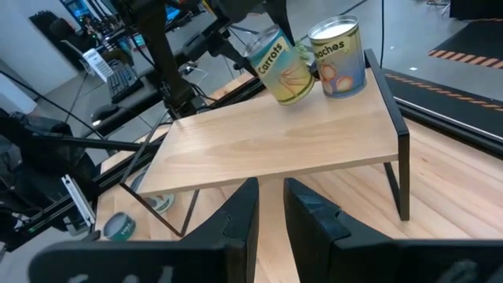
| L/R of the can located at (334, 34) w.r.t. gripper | right |
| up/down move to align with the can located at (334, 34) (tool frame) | up 7cm |
